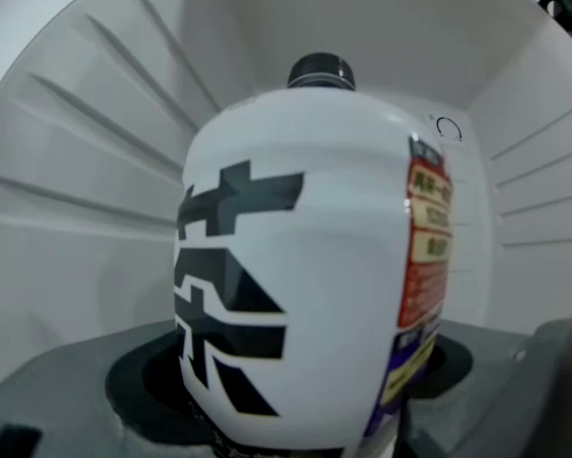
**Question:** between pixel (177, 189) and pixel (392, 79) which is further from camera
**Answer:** pixel (392, 79)

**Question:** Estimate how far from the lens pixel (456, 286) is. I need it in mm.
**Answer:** roughly 156 millimeters

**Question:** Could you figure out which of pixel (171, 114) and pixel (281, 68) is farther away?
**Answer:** pixel (281, 68)

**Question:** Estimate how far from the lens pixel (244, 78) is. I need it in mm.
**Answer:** roughly 181 millimeters

